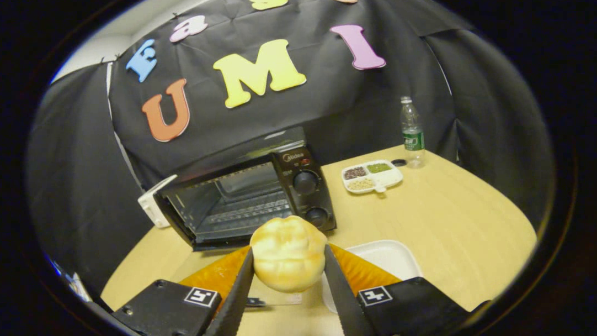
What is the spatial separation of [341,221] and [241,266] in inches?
12.45

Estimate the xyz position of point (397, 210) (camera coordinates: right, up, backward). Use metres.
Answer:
(0.227, -0.105, -0.345)

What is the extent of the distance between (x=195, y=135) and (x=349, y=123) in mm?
683

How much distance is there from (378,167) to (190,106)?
32.71 inches

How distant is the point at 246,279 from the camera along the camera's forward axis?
0.304 ft

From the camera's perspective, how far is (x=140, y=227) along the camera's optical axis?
55.9 centimetres

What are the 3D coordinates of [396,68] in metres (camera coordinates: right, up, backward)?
(0.464, 0.525, -0.595)

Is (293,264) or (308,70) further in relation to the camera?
(308,70)

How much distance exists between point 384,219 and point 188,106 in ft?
2.897

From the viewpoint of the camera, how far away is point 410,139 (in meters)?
0.436

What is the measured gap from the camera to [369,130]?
2.285 feet

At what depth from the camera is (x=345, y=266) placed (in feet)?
0.335

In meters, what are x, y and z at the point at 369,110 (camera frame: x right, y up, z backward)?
(0.305, 0.279, -0.670)

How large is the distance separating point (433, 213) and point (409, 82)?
69.0 cm

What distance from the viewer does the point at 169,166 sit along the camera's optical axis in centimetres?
72.8

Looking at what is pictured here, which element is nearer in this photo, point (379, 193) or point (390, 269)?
point (390, 269)

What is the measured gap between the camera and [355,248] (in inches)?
10.93

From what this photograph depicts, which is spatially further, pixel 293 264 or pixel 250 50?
pixel 250 50

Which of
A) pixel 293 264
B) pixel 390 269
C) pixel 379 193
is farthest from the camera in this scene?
pixel 379 193

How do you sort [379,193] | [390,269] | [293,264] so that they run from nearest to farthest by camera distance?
[293,264] < [390,269] < [379,193]

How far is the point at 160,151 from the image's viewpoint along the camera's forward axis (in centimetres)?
70.2

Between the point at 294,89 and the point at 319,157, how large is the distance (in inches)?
13.27

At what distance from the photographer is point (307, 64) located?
62.2 centimetres
